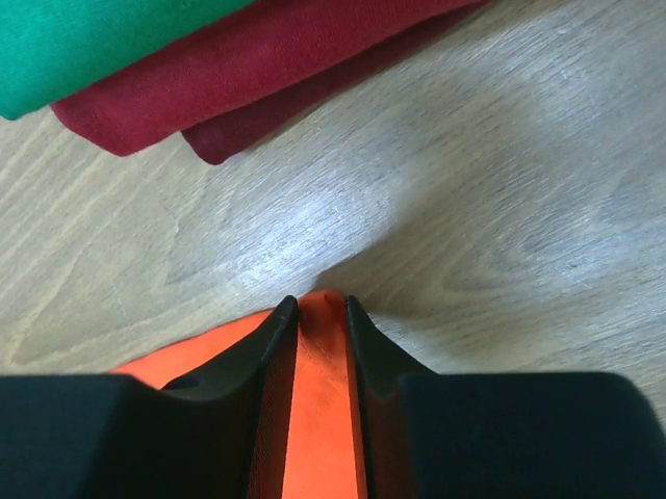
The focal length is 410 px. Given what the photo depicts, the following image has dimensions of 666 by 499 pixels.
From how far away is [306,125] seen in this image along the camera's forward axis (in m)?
0.141

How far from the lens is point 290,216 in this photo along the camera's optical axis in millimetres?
153

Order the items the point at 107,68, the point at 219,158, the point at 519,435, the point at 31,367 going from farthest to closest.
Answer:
1. the point at 31,367
2. the point at 219,158
3. the point at 107,68
4. the point at 519,435

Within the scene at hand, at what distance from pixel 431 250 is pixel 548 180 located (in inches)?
1.64

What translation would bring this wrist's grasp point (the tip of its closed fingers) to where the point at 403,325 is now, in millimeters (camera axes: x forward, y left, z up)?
(1, -31, -8)

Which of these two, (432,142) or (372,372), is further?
(432,142)

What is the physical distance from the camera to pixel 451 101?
0.125 metres

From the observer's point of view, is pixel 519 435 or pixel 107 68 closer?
pixel 519 435

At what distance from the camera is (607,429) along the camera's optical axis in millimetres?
31

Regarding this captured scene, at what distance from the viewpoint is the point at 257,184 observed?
15.4 cm

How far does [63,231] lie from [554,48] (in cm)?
21.2

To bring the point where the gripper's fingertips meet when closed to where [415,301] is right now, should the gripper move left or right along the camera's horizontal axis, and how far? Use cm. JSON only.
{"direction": "right", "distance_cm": 3.5}

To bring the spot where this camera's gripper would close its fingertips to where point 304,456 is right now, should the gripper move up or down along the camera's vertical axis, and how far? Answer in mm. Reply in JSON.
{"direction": "down", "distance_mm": 72}

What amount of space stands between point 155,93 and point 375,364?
81 millimetres

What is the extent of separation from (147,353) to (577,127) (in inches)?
7.84

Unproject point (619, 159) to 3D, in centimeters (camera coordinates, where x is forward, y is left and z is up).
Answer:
(11.5, -8.1, 2.6)

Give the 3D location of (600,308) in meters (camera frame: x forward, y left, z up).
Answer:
(0.127, -0.083, -0.018)

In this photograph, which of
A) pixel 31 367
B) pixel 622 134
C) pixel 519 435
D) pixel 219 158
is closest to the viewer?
pixel 519 435

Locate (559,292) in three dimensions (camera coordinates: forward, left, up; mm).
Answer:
(130, -72, -13)

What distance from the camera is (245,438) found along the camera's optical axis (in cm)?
6.9

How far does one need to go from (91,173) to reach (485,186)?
0.163 metres

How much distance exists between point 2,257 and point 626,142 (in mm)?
277

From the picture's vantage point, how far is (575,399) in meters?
0.033

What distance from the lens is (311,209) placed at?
14.9cm

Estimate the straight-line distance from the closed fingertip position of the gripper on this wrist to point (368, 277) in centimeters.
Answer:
2.1

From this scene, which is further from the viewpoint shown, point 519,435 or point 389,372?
point 389,372

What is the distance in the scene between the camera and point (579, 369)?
0.134 m
